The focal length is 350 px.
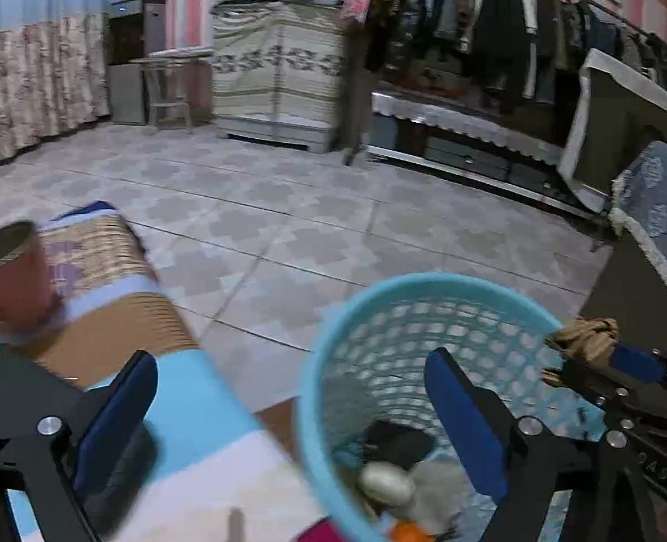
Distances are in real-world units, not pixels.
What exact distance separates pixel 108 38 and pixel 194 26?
71.3cm

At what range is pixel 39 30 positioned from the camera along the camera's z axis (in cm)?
132.0

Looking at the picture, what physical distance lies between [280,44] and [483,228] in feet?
4.62

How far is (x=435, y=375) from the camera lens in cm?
10.9

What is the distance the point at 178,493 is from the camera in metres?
0.15

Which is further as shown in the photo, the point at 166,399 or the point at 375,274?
the point at 375,274

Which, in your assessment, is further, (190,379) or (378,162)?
(378,162)

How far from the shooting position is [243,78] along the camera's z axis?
69.09 inches

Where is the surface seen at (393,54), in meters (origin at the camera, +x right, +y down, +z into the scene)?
(0.322, -1.039, 1.466)

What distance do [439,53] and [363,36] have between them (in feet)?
1.63

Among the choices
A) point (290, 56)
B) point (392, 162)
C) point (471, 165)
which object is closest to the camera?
point (290, 56)

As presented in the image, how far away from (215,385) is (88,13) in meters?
3.01

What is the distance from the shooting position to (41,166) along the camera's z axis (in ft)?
5.02

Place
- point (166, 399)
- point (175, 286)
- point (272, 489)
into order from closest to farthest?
1. point (272, 489)
2. point (166, 399)
3. point (175, 286)

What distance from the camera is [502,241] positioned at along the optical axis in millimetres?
1447

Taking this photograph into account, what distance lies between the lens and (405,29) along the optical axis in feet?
4.53

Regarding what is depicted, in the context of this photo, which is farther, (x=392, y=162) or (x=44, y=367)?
(x=392, y=162)

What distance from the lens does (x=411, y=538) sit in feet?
0.89

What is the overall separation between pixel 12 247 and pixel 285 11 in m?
1.87

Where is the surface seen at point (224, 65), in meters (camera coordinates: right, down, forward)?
(-0.606, -1.206, 1.738)

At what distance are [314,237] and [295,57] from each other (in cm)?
110.2

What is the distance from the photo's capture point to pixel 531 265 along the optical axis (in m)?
1.33

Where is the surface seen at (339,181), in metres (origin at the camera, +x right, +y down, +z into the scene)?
(0.035, -0.437, 1.683)
